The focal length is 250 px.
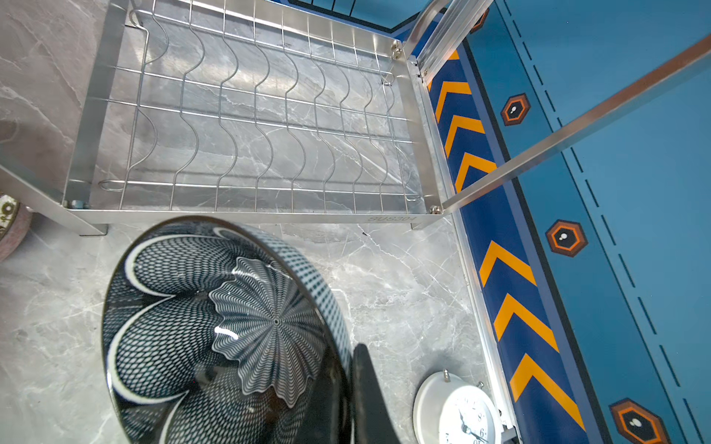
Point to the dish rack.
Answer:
(250, 217)

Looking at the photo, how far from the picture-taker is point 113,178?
0.862ft

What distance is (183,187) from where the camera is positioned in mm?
284

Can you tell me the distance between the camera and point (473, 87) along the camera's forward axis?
46.8cm

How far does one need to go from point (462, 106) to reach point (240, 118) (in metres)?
0.411

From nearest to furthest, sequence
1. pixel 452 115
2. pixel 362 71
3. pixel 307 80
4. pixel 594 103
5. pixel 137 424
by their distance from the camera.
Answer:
pixel 137 424
pixel 594 103
pixel 307 80
pixel 362 71
pixel 452 115

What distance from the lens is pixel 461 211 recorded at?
0.492 m

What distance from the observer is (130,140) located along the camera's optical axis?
0.280 metres

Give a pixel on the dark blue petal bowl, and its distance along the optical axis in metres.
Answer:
(215, 330), 0.139 metres

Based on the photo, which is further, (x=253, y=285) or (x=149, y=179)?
(x=149, y=179)

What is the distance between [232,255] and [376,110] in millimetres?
376

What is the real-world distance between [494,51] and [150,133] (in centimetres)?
53.1

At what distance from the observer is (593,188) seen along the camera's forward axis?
30.6 cm

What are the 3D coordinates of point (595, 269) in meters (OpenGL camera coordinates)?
(0.303, -0.060, -0.304)

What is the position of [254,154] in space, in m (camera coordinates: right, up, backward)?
(-0.122, 0.076, -0.327)

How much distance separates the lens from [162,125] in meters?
0.298

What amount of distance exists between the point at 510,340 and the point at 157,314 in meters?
0.476

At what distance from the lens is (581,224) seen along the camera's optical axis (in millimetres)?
317

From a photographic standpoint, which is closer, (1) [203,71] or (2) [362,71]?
(1) [203,71]
